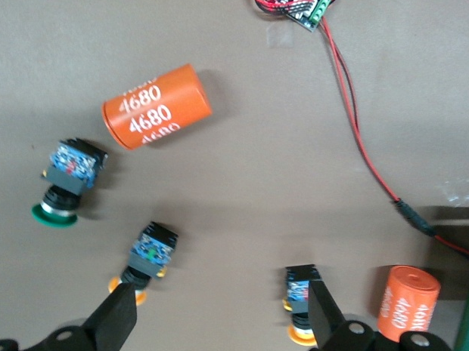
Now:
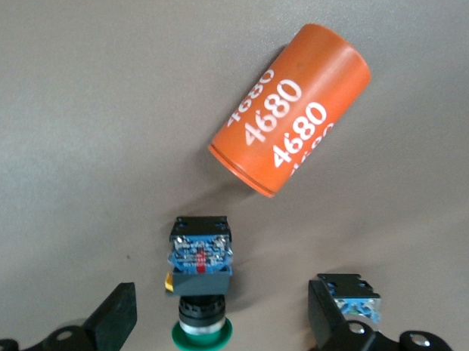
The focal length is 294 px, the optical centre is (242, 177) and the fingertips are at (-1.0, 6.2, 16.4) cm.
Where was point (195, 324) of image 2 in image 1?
[50, 204]
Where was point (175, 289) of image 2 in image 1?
[47, 176]
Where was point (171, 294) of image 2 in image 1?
[43, 179]
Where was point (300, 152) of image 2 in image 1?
[149, 130]
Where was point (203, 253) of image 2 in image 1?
[74, 162]
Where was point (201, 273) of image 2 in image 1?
[67, 174]
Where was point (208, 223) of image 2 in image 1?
[89, 149]
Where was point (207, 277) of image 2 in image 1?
[70, 178]
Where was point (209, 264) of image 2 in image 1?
[74, 171]
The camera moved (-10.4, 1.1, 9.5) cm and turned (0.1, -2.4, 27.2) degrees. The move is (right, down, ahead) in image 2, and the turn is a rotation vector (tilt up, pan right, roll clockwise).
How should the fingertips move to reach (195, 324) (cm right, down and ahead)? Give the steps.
In image 1: (50, 204)
Lens distortion: small
Without the rotation = (50, 204) rotated by (-0.1, 2.4, -27.2) degrees = (99, 284)
Disparity in x = 99 - 195 = -96 px
Pixels from centre = 99 - 242 = -143 px
Depth = (focal length * move right - pixels from centre * move ahead) / disparity = (294 * (-10.4) - (-143) * 9.5) / (-96) = (-3057.6 - (-1358.5)) / (-96) = -1699.1 / (-96) = 17.7 cm
Right of the camera = (x - centre x) * depth / focal length = (195 - 242) * 17.7 / 294 = -2.8 cm
Down from the camera = (y - centre y) * depth / focal length = (324 - 177) * 17.7 / 294 = 8.8 cm
From the fingertips = (right, down, depth) - fingertips = (-2.8, 8.8, 17.7) - (-1.0, 6.2, 16.4) = (-1.8, 2.6, 1.3) cm
Between the fingers? no
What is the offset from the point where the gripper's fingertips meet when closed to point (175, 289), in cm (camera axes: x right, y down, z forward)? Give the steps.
In image 1: (47, 176)
Lens distortion: small
Without the rotation = (47, 176) rotated by (-0.1, 2.4, -27.2) degrees = (84, 261)
Disparity in x = 84 - 175 = -91 px
Pixels from centre = 84 - 242 = -158 px
Depth = (focal length * move right - pixels from centre * move ahead) / disparity = (294 * (-10.4) - (-158) * 9.5) / (-91) = (-3057.6 - (-1501)) / (-91) = -1556.6 / (-91) = 17.1 cm
Right of the camera = (x - centre x) * depth / focal length = (175 - 242) * 17.1 / 294 = -3.9 cm
Down from the camera = (y - centre y) * depth / focal length = (289 - 177) * 17.1 / 294 = 6.5 cm
From the fingertips = (right, down, depth) - fingertips = (-3.9, 6.5, 17.1) - (-1.0, 6.2, 16.4) = (-2.9, 0.3, 0.7) cm
Between the fingers? maybe
